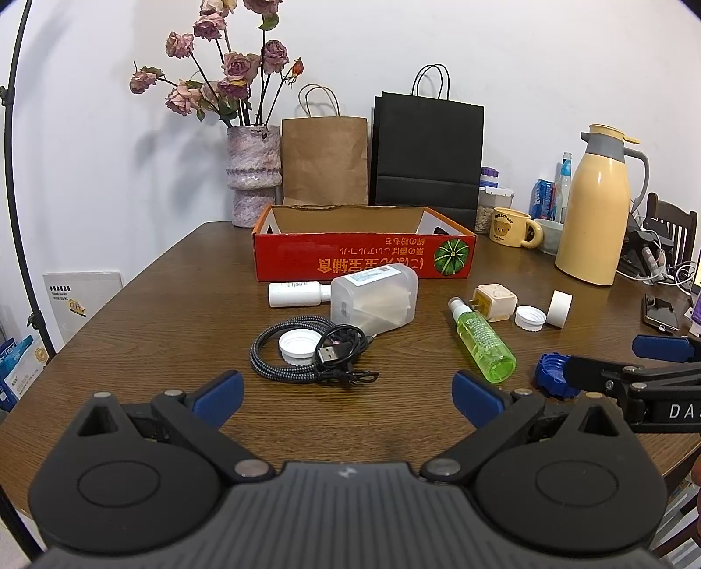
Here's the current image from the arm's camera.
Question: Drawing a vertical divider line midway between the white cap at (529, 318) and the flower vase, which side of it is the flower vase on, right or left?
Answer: left

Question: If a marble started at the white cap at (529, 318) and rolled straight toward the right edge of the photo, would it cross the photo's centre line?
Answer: no

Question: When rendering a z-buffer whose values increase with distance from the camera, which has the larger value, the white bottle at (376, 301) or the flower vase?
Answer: the flower vase

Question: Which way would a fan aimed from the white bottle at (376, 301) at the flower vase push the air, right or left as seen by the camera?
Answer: left

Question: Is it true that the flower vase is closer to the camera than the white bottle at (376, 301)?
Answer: no

